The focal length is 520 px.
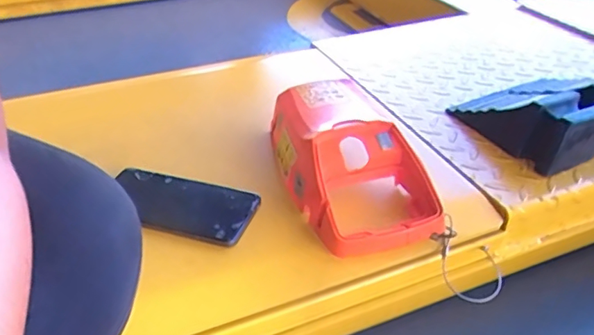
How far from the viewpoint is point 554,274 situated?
698 mm

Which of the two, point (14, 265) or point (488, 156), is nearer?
point (14, 265)

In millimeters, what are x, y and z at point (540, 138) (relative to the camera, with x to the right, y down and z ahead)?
(275, -33, 583)

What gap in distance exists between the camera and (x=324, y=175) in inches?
19.80

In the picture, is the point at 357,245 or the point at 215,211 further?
the point at 215,211

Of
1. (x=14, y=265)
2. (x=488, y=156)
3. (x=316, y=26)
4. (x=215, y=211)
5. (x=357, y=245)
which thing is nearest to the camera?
(x=14, y=265)

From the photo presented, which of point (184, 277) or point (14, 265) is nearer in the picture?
point (14, 265)

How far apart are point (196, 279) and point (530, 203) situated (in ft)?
1.130

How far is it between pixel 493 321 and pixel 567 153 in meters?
0.221

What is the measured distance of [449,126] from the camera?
2.155 feet

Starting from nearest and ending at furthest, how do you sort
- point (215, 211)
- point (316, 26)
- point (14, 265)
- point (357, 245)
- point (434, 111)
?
point (14, 265), point (357, 245), point (215, 211), point (434, 111), point (316, 26)

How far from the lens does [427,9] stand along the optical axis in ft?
4.714

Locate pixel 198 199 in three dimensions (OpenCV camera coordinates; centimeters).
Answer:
(-10.2, 3.3, 53.4)

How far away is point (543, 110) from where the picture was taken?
565mm

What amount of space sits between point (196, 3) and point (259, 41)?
33.5 cm

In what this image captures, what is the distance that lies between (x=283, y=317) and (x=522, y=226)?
266 mm

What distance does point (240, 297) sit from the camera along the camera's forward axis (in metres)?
0.470

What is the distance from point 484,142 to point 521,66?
0.863ft

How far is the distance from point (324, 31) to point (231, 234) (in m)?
1.100

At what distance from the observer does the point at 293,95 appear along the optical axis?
61.4 cm

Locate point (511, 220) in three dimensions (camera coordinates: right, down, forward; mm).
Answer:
(218, 54, 524)

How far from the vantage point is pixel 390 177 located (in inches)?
21.25

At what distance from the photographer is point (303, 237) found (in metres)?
0.506
